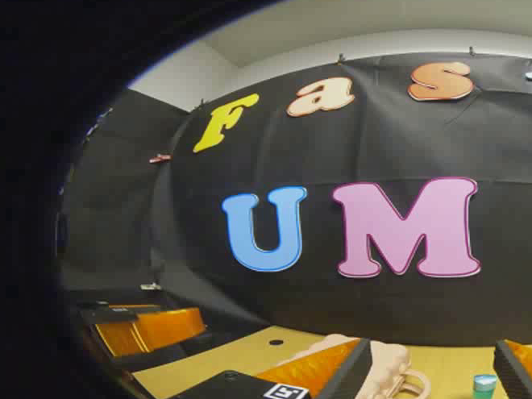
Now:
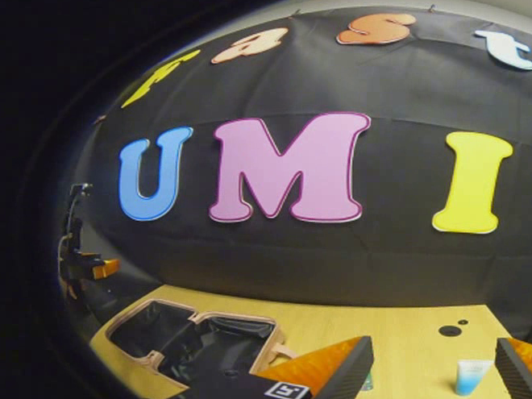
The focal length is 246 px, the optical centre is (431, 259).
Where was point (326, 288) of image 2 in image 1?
[447, 333]
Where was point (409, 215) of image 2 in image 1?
[520, 266]
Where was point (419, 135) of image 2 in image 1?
[518, 192]
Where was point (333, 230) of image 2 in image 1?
[455, 283]
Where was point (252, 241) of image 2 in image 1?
[378, 292]
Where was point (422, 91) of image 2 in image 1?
[513, 151]
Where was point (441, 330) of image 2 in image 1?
out of view
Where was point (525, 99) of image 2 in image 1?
out of view
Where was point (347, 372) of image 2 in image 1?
on the gripper
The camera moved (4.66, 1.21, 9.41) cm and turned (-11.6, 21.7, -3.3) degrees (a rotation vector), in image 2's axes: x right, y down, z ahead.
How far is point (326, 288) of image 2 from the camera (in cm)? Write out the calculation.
Match in image 1: (447, 333)
Lens distortion: too large to triangulate
Estimated depth: about 57.7 cm
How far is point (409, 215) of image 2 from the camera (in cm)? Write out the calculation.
Match in image 1: (520, 266)
Lens distortion: too large to triangulate
Estimated depth: about 52.7 cm
